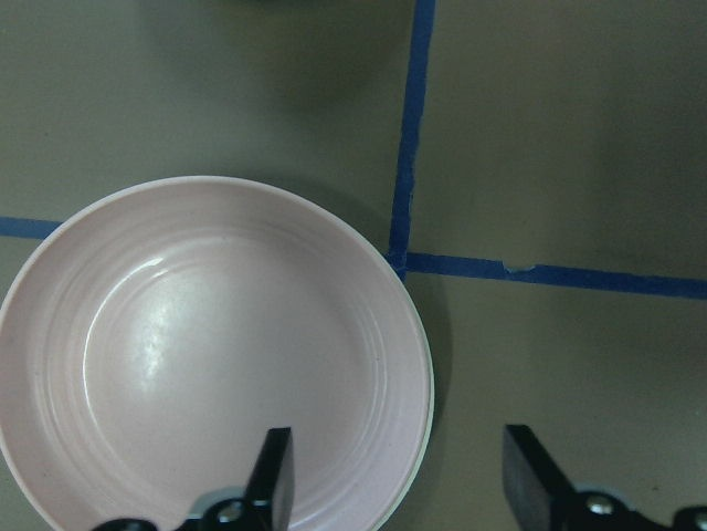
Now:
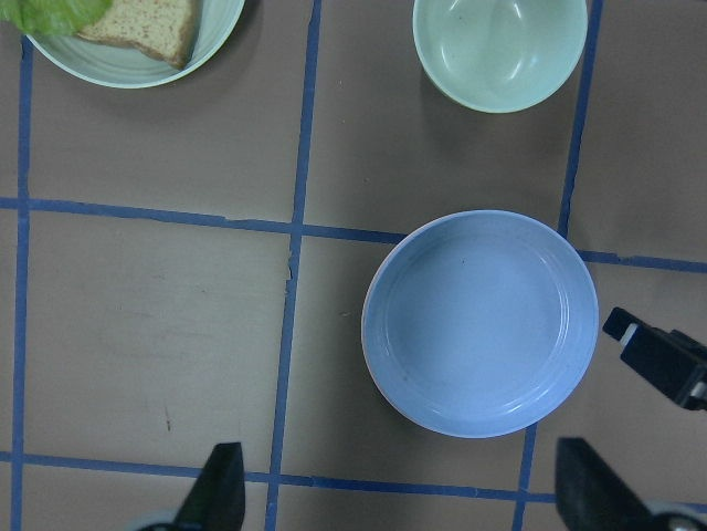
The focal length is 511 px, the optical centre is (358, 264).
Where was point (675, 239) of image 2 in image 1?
[603, 236]
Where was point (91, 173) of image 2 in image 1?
out of view
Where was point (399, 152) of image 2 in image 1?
[107, 87]
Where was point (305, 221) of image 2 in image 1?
out of view
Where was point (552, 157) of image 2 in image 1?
[377, 94]
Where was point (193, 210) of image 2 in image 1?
out of view
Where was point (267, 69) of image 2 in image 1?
out of view
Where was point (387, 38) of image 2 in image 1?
out of view
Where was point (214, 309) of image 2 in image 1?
out of view
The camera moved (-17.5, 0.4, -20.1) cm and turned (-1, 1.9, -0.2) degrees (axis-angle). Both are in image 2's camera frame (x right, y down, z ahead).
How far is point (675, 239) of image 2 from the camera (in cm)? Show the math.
In image 1: (603, 236)
Lens distortion: small
Without the rotation = (603, 236) rotated by (1, -1.9, 0.2) degrees = (583, 228)
Disparity in x = 583 - 675 = -92 px
Pixels from centre = 583 - 358 = 225 px
Depth = (focal length * move right - pixels from centre * move ahead) / disparity = (511 * (-17.5) - 225 * (-20.1)) / (-92) = (-8942.5 - (-4522.5)) / (-92) = -4420 / (-92) = 48.0 cm
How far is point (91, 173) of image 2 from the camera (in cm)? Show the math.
In image 1: out of view, so can't triangulate
Estimated depth: about 45.2 cm
